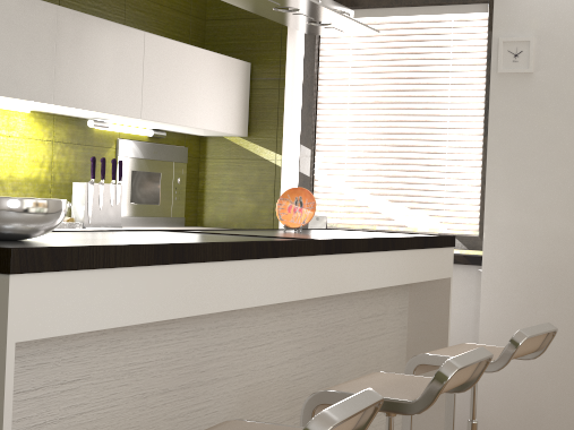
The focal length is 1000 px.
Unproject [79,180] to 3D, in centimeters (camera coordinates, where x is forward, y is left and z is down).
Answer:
(508, 104, -17)

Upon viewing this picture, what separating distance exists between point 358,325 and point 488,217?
1.25 metres

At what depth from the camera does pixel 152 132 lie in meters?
5.55

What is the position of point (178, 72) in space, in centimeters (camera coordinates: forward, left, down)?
(522, 56, -74)

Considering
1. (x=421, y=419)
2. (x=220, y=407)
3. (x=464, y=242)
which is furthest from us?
(x=464, y=242)

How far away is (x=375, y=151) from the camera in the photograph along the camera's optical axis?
18.9 ft

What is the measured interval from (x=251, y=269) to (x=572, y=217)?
250 cm

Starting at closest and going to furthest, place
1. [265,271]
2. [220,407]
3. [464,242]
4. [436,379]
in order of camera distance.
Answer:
[436,379], [265,271], [220,407], [464,242]

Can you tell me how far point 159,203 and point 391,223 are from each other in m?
1.32

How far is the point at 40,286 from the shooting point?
7.05 feet

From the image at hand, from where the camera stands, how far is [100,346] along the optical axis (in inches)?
105

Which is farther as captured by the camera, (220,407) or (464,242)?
(464,242)

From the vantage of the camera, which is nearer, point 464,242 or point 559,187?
point 559,187

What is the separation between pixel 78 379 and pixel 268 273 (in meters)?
0.71

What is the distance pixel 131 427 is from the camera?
2.82 metres

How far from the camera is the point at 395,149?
18.7 feet

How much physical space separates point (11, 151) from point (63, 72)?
0.48m

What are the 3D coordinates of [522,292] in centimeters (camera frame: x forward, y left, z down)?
(505, -119, 39)

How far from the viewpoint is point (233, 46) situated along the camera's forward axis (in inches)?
235

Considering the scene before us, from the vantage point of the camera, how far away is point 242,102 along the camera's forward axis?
19.1ft

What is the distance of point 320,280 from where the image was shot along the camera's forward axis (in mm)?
3391

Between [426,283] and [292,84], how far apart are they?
1.72 meters

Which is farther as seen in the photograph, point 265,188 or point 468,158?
point 265,188
